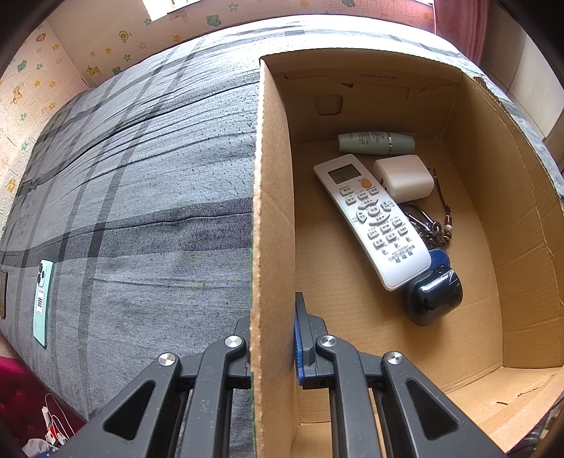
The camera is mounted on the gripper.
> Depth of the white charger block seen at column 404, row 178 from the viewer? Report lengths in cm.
16.3 centimeters
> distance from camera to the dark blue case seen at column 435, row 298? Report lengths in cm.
11.7 centimeters
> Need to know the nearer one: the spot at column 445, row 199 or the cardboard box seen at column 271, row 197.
the cardboard box seen at column 271, row 197
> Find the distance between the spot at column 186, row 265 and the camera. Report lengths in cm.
19.5 centimeters
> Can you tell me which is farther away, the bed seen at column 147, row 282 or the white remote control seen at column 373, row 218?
the bed
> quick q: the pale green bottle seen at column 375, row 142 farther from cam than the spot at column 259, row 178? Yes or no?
yes
